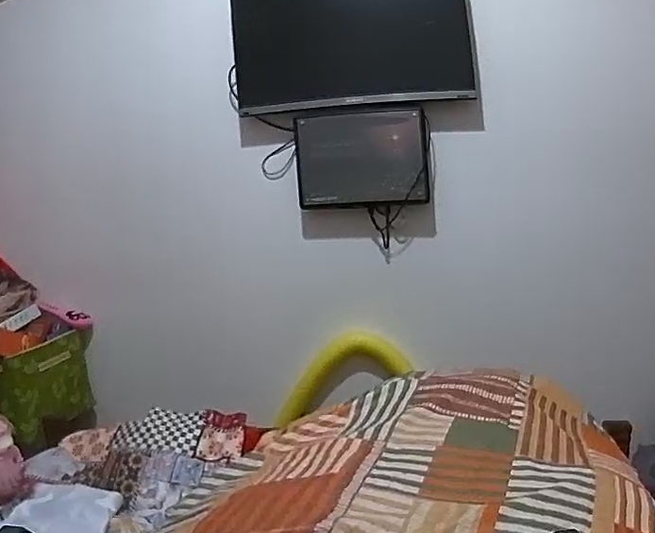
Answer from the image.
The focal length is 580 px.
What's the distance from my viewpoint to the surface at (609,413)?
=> It's about 1.72 metres away.
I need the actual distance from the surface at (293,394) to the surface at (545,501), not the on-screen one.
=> The distance is about 1.28 metres.
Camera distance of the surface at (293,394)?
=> Somewhere near 1.88 metres.
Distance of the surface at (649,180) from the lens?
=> 1.63 metres, roughly.
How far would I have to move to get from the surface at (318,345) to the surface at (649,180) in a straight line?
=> My estimate is 1.20 metres.
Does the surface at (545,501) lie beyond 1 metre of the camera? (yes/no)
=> No.
